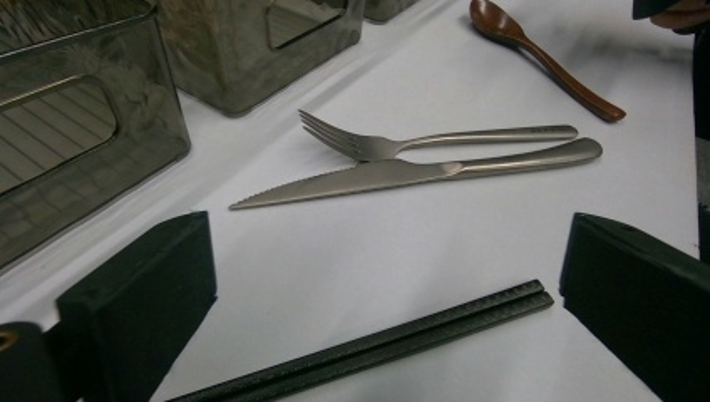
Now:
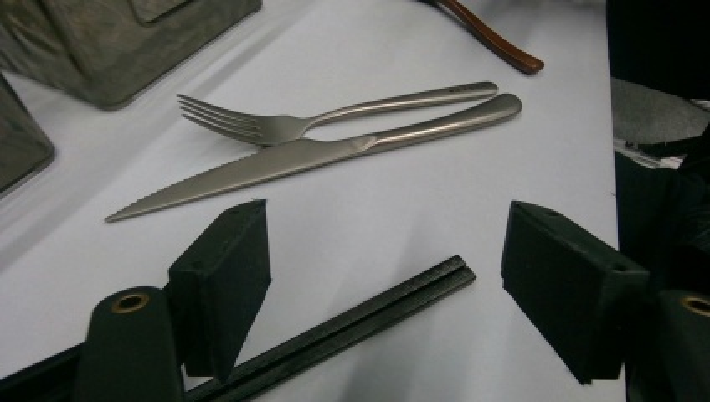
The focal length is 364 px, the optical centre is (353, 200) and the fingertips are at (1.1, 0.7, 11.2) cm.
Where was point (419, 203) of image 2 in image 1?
[500, 229]
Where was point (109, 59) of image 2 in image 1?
[242, 75]
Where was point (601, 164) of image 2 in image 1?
[684, 215]
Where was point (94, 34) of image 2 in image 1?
[237, 54]
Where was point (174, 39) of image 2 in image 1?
[290, 63]
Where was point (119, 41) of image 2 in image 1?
[252, 61]
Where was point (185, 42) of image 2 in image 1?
[296, 66]
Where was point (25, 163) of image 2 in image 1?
[171, 153]
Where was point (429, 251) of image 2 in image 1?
[508, 273]
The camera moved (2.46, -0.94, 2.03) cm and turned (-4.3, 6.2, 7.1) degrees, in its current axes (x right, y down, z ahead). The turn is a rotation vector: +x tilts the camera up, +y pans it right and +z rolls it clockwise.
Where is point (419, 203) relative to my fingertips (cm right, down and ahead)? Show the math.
Match in image 1: (500, 229)
Lens distortion: small
Corrected for the turn = (500, 229) rotated by (4.3, -6.2, -7.1) degrees = (457, 186)
Shift in x = 457 - 419 = 38 px
Pixels from centre = 457 - 353 = 104 px
Depth = (focal length * move right - pixels from centre * move ahead) / shift = (364 * 2.46 - 104 * 2.03) / 38 = (895.44 - 211.12) / 38 = 684.32 / 38 = 18.0 cm
Right of the camera = (x - centre x) * depth / focal length = (419 - 353) * 18.0 / 364 = 3.3 cm
Down from the camera = (y - centre y) * depth / focal length = (203 - 200) * 18.0 / 364 = 0.1 cm
Offset = (right, down, depth) - fingertips = (3.3, 0.1, 18.0) - (1.1, 0.7, 11.2) = (2.2, -0.6, 6.8) cm
Would the fingertips close on that exact spot? no
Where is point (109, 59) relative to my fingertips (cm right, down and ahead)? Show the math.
Match in image 1: (242, 75)
Lens distortion: small
Corrected for the turn = (242, 75) rotated by (4.3, -6.2, -7.1) degrees = (176, 56)
Shift in x = 176 - 109 = 67 px
Pixels from centre = 176 - 353 = -177 px
Depth = (focal length * move right - pixels from centre * move ahead) / shift = (364 * 2.46 - (-177) * 2.03) / 67 = (895.44 - (-359.31)) / 67 = 1254.75 / 67 = 18.7 cm
Right of the camera: about -12.7 cm
Down from the camera: about -7.3 cm
Offset = (right, down, depth) - fingertips = (-12.7, -7.3, 18.7) - (1.1, 0.7, 11.2) = (-13.8, -8.0, 7.5) cm
Would the fingertips close on that exact spot? no
